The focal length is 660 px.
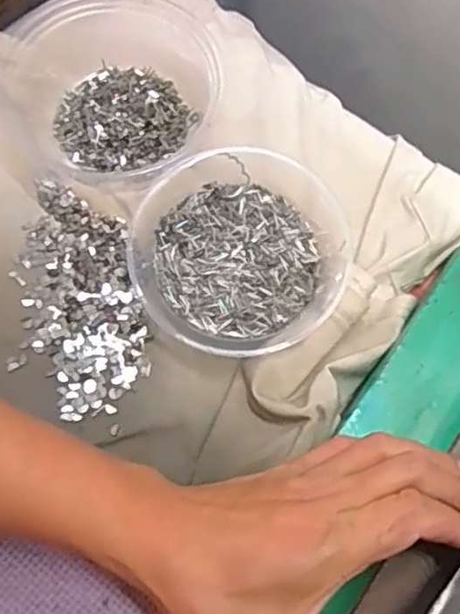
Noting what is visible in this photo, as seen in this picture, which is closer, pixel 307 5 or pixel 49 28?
pixel 49 28

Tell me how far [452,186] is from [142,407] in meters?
0.244

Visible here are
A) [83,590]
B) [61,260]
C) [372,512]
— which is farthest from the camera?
[61,260]

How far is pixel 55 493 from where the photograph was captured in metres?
0.288

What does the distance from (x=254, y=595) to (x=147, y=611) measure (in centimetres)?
12.2

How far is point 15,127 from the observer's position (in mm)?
440

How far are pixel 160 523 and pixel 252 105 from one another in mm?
292

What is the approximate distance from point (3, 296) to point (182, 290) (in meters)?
0.114

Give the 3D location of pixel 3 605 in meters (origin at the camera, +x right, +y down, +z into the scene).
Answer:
(-0.117, 0.152, 0.358)

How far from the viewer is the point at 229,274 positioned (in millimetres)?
382

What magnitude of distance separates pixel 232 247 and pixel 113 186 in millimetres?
101

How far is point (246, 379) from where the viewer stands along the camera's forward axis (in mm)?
364

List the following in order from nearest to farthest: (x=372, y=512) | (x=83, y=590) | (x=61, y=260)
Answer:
(x=372, y=512) → (x=83, y=590) → (x=61, y=260)

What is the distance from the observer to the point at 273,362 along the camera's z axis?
36.1cm

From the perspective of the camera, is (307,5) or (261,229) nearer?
(261,229)

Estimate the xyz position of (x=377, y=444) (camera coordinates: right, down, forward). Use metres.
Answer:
(0.065, 0.059, 0.293)

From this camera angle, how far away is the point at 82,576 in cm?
36.2

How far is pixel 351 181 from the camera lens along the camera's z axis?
17.25 inches

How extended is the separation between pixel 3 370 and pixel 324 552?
22.0 cm

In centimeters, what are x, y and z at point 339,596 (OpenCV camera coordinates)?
(4.9, 12.8, 30.7)

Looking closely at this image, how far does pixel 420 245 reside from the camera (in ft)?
1.315

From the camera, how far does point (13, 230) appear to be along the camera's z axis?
16.39 inches

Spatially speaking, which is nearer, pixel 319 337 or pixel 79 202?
pixel 319 337
